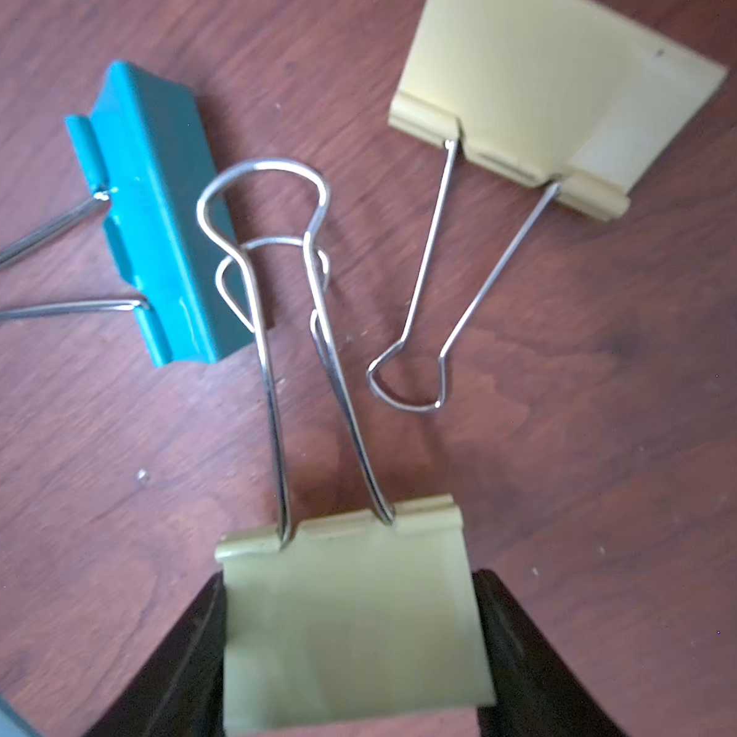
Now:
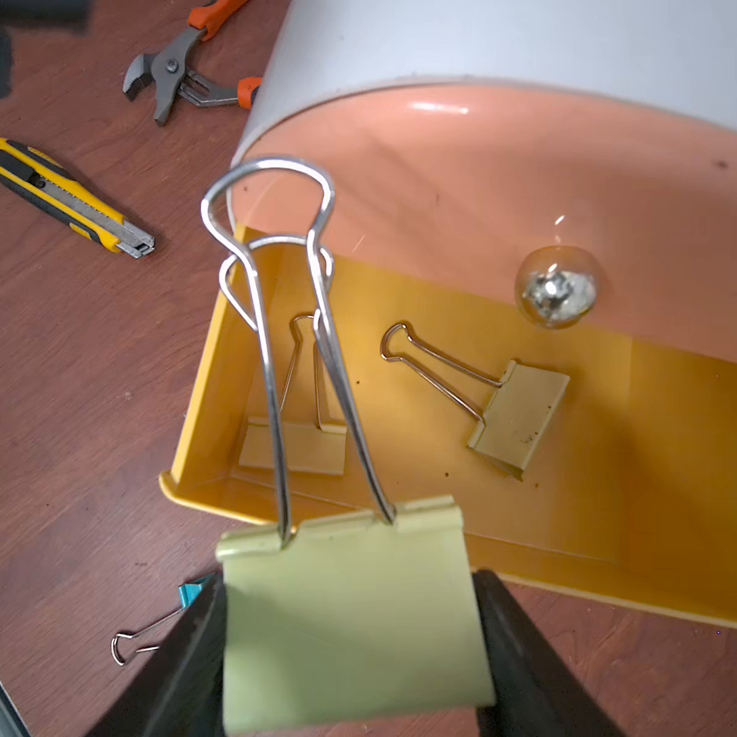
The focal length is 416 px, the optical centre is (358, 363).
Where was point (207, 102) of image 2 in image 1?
out of view
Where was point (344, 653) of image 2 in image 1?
moved
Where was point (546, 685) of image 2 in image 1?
on the gripper
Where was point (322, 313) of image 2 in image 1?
moved
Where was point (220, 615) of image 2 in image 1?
on the gripper
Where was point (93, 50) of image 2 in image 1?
out of view
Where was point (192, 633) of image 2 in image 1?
on the gripper
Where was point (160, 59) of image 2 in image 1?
out of view
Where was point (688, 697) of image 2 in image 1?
out of view
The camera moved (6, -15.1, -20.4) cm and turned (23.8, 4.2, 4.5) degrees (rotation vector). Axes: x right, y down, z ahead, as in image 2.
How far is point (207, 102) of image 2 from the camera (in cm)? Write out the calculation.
Same point in image 1: out of view, so can't triangulate
Depth ~ 33.9 cm
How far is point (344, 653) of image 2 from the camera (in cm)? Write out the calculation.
Same point in image 1: it moved, so can't triangulate
Depth ~ 8.2 cm
